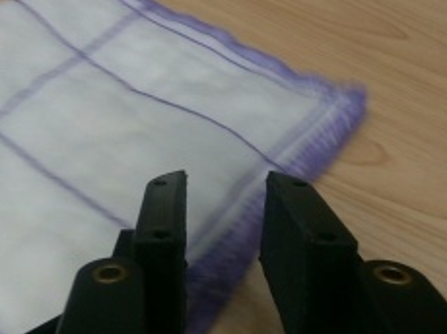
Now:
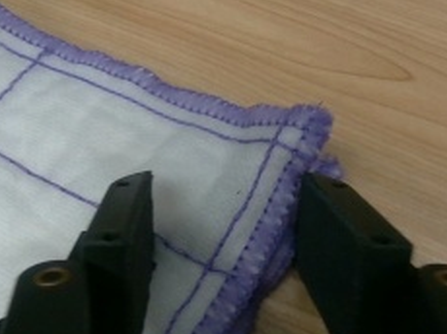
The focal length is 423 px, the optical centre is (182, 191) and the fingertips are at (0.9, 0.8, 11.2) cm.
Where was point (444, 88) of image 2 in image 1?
[429, 46]
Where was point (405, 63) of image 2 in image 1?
[402, 27]
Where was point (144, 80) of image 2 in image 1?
[222, 37]
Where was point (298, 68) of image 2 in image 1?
[324, 24]
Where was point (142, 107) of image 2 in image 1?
[220, 55]
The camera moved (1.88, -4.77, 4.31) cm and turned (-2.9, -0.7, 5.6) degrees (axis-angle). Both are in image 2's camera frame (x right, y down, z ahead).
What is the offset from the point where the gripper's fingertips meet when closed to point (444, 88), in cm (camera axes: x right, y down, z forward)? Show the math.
Same point in image 1: (429, 46)
Lens distortion: small
Corrected for the turn = (429, 46) rotated by (2.9, 0.7, -5.6) degrees = (424, -4)
Parallax in y = -4 - 88 = -92 px
Pixels from centre = -4 - 191 = -195 px
Depth = (focal length * move down - pixels from centre * move ahead) / parallax = (423 * (-4.77) - (-195) * 4.31) / (-92) = (-2017.71 - (-840.45)) / (-92) = -1177.26 / (-92) = 12.8 cm
Right of the camera = (x - centre x) * depth / focal length = (444 - 182) * 12.8 / 423 = 7.9 cm
Down from the camera = (y - centre y) * depth / focal length = (88 - 191) * 12.8 / 423 = -3.1 cm
From the fingertips = (right, down, depth) - fingertips = (7.9, -3.1, 12.8) - (0.9, 0.8, 11.2) = (7.0, -3.9, 1.6) cm
Between the fingers? no
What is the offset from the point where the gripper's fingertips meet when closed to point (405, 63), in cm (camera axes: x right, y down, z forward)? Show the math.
Same point in image 1: (402, 27)
Lens distortion: small
Corrected for the turn = (402, 27) rotated by (2.9, 0.7, -5.6) degrees = (395, -21)
Parallax in y = -21 - 63 = -84 px
Pixels from centre = -21 - 191 = -212 px
Depth = (focal length * move down - pixels from centre * move ahead) / parallax = (423 * (-4.77) - (-212) * 4.31) / (-84) = (-2017.71 - (-913.72)) / (-84) = -1103.99 / (-84) = 13.1 cm
Right of the camera = (x - centre x) * depth / focal length = (405 - 182) * 13.1 / 423 = 6.9 cm
Down from the camera = (y - centre y) * depth / focal length = (63 - 191) * 13.1 / 423 = -4.0 cm
From the fingertips = (right, down, depth) - fingertips = (6.9, -4.0, 13.1) - (0.9, 0.8, 11.2) = (6.0, -4.8, 1.9) cm
Between the fingers? no
